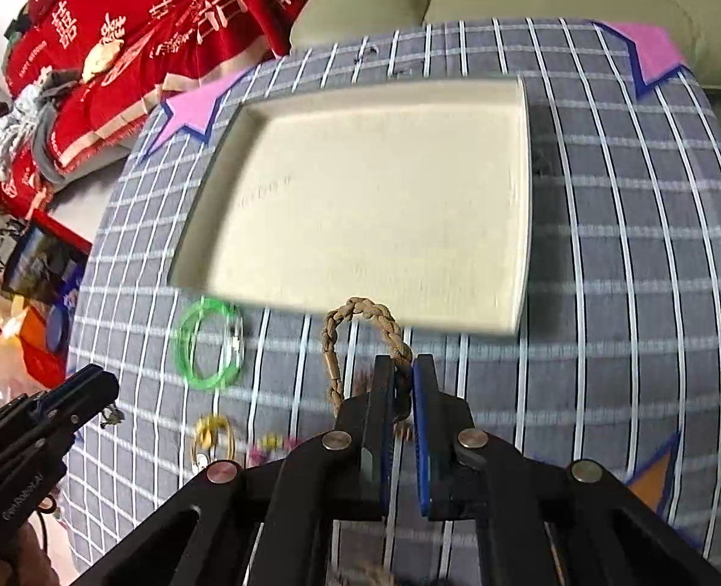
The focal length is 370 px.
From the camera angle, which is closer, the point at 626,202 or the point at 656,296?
the point at 656,296

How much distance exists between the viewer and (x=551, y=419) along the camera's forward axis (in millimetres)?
202

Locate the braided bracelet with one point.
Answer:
(362, 338)

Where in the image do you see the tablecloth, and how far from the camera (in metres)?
[651, 255], 0.204 metres

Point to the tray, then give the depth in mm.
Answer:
[216, 237], 341 mm

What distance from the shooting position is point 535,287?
0.753 feet

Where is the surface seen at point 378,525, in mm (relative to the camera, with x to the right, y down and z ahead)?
(8, 159, 218)

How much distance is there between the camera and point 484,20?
1.052ft

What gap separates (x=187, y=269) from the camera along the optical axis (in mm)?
321

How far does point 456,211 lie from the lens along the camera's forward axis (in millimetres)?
263

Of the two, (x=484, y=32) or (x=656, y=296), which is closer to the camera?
(x=656, y=296)

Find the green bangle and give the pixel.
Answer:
(210,341)

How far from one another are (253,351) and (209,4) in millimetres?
830

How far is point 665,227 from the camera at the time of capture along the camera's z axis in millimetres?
204

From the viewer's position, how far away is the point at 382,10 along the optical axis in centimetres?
49.9

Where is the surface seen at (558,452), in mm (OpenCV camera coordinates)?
(120, 102, 194)

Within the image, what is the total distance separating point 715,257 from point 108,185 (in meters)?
2.081

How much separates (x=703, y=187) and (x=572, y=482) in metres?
0.296

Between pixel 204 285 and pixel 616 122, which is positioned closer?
pixel 616 122

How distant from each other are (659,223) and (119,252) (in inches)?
22.61

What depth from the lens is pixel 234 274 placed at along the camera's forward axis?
0.319 meters
